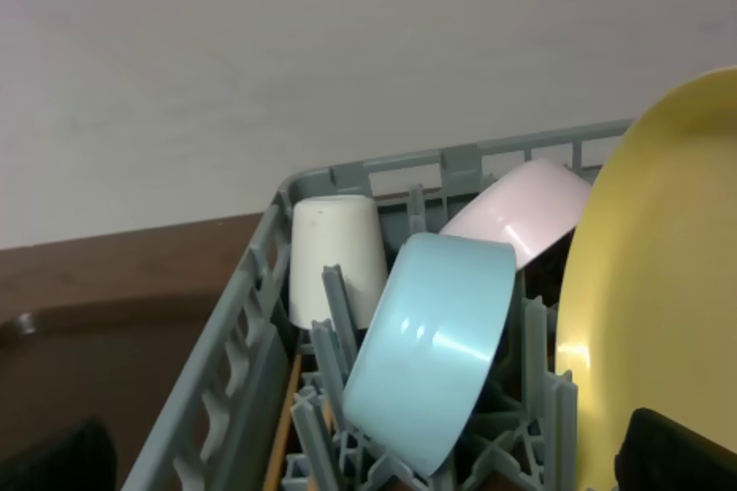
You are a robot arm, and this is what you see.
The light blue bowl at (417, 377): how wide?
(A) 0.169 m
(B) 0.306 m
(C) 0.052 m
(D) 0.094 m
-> C
